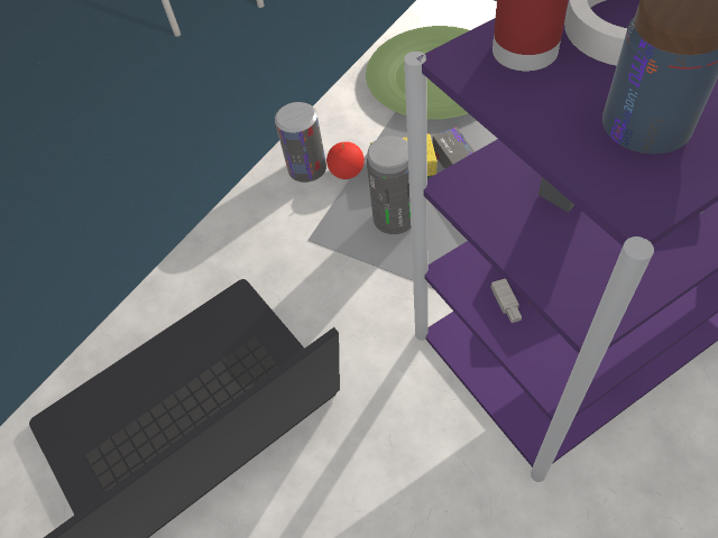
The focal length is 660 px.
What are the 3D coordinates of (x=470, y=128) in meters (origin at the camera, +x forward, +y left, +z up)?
(1.128, -0.191, 0.242)

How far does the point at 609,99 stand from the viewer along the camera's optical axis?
17.54 inches

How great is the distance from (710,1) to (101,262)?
6.705ft

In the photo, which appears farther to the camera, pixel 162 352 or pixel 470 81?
pixel 162 352

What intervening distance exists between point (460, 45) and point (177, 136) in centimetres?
207.5

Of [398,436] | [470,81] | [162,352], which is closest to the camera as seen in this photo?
[470,81]

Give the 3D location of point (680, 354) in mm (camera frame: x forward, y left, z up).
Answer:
(854, -417, -111)

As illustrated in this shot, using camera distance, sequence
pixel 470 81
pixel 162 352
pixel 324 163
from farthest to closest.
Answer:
pixel 324 163, pixel 162 352, pixel 470 81

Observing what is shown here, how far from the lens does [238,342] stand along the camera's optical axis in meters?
0.92

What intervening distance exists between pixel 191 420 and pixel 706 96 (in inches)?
27.45

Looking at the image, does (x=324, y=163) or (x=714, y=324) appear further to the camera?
(x=324, y=163)

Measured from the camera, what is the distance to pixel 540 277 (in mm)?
582

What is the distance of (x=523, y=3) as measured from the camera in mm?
465

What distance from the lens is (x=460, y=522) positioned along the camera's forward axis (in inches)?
30.35

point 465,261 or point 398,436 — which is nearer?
point 465,261

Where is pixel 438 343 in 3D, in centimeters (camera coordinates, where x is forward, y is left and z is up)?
(89.4, -10.8, -10.1)

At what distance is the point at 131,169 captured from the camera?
236.5cm

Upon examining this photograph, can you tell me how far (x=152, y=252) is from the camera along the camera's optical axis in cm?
214.2

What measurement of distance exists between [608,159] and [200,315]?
2.151 ft

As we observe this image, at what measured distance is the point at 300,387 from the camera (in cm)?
73.5

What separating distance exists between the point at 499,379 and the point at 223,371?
0.37 metres

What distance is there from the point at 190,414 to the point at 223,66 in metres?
2.07

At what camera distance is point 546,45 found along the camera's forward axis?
493mm
